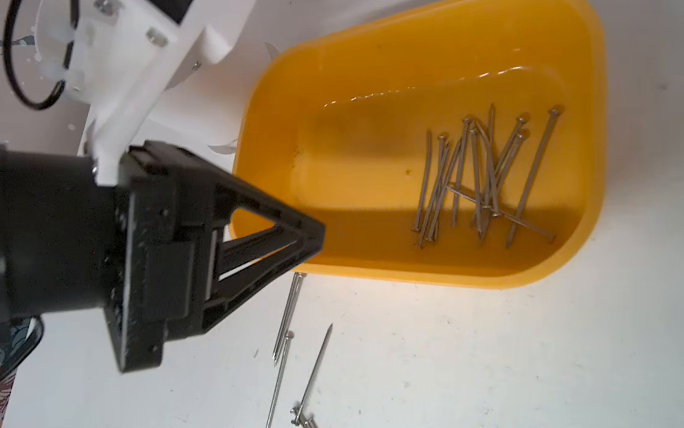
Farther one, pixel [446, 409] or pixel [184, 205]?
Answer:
Pixel [446, 409]
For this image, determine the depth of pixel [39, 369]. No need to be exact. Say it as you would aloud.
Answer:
Fifty-one centimetres
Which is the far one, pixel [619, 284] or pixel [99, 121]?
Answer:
Pixel [619, 284]
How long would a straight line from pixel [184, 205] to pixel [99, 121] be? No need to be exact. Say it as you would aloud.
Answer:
Four centimetres
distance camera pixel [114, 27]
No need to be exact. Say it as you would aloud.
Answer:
Fourteen centimetres
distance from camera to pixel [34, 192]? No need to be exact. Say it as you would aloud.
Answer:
Twelve centimetres
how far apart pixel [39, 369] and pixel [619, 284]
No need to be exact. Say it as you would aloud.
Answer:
Sixty-three centimetres
